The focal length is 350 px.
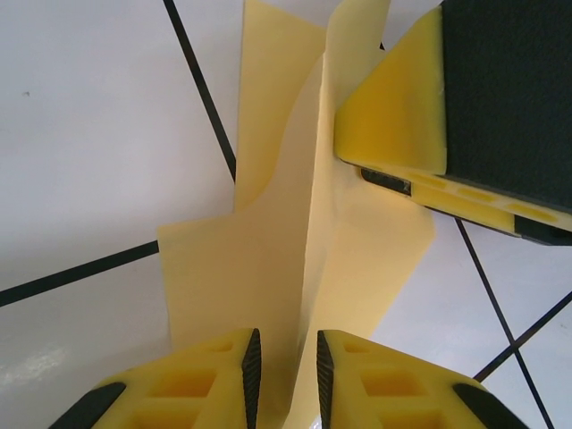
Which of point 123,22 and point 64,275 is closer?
point 64,275

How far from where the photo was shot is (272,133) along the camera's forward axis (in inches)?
5.52

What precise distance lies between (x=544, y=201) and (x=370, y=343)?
4.5cm

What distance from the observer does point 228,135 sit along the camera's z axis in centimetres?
13.3

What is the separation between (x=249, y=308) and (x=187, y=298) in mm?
21

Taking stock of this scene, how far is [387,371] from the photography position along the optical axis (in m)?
0.07

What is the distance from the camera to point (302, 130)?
14.3 cm

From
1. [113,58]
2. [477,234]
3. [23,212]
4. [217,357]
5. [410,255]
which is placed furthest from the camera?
[477,234]

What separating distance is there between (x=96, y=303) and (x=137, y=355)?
0.063ft

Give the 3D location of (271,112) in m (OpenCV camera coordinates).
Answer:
(-0.005, -0.042, 0.143)

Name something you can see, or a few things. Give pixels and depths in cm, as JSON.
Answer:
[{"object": "paper", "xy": [269, 269], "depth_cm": 12.3}]

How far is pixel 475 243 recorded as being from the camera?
0.567ft

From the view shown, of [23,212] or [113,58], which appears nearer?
[23,212]

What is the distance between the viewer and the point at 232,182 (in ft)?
0.42

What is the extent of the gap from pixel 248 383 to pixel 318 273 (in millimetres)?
66

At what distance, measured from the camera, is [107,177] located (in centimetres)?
11.1

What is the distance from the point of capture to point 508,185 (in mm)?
66

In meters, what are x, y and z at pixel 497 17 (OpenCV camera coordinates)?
(0.041, -0.038, 0.067)
